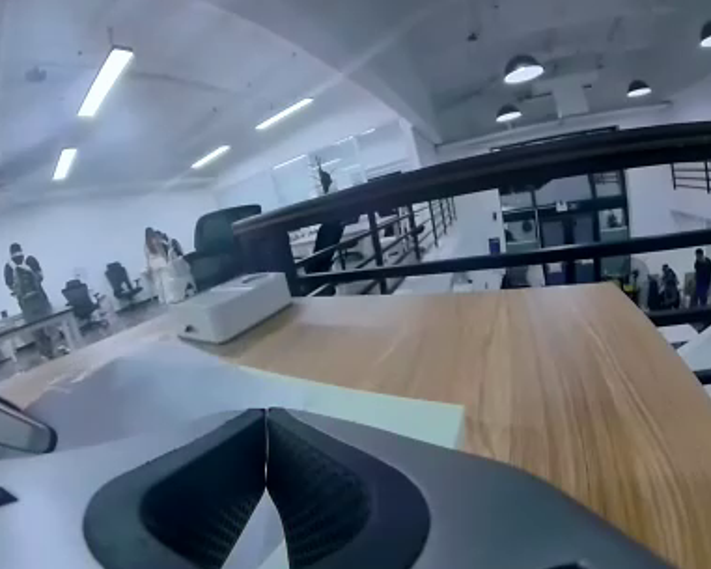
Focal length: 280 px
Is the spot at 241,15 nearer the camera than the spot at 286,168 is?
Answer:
yes
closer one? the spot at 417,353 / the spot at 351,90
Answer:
spot at 417,353
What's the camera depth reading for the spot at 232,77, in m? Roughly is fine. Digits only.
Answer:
3.3
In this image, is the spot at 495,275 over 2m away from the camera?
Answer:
yes
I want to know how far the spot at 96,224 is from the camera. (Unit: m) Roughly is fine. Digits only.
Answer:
3.7
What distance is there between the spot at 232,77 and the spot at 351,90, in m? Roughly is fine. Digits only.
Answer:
2.2
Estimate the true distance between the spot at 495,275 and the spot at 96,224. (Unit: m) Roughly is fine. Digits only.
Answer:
6.9
